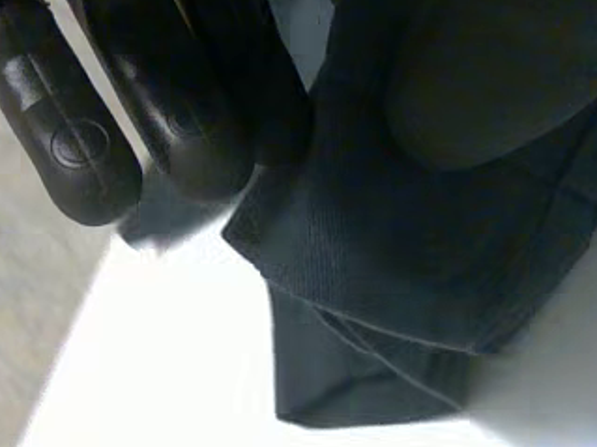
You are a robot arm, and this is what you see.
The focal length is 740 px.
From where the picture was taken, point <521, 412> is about 20.1 cm away.
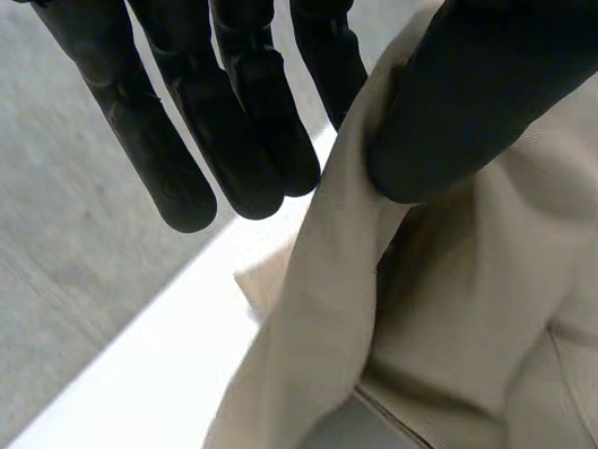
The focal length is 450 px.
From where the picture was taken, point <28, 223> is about 57.2 cm away.
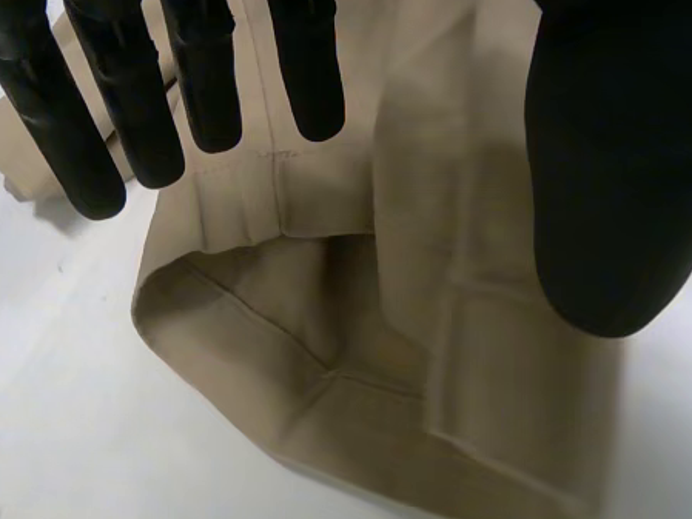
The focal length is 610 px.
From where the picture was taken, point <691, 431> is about 15.6 cm away.
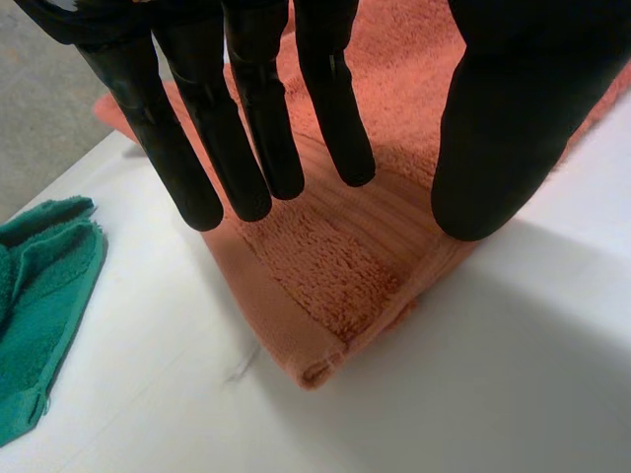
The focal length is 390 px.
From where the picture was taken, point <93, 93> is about 55.4 cm away.
